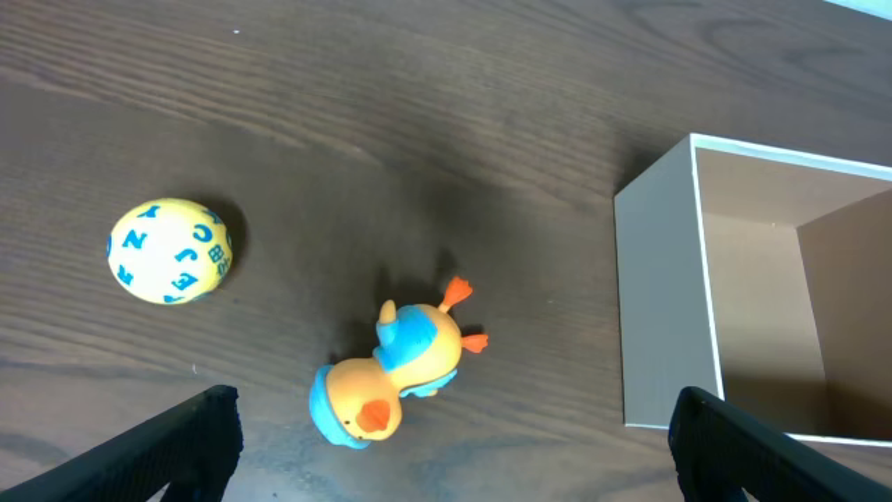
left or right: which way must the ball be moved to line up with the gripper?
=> right
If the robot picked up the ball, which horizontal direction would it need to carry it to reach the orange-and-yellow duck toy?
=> right
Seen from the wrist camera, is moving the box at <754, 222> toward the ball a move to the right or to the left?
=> left
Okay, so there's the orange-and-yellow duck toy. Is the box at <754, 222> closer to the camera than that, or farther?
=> farther
